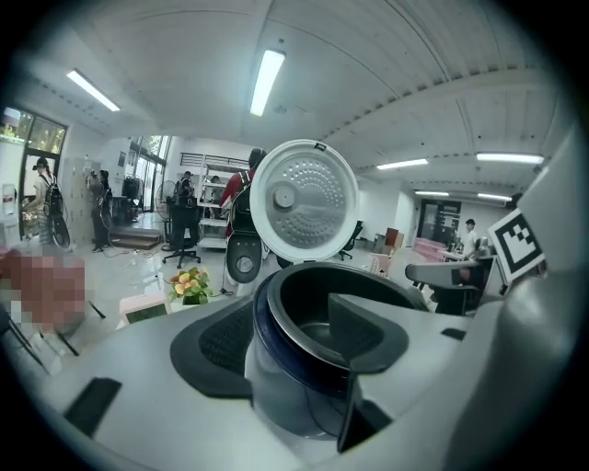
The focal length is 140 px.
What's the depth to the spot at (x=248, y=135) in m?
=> 2.94
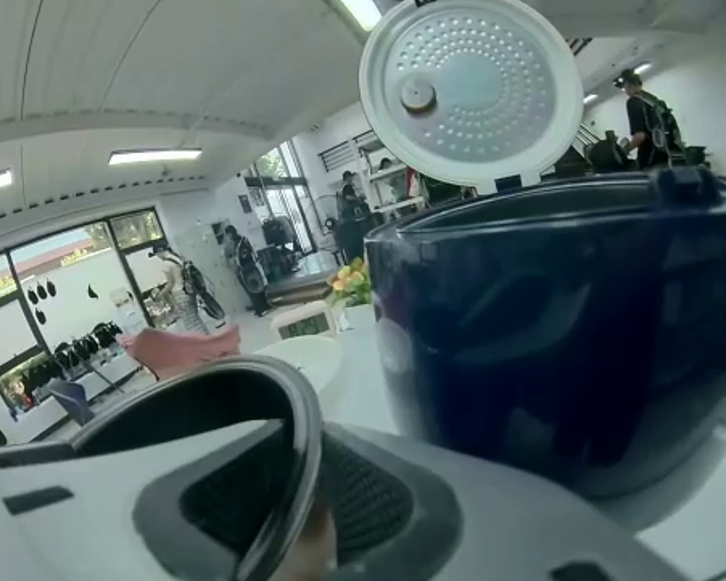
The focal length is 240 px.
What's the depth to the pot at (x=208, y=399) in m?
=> 0.13
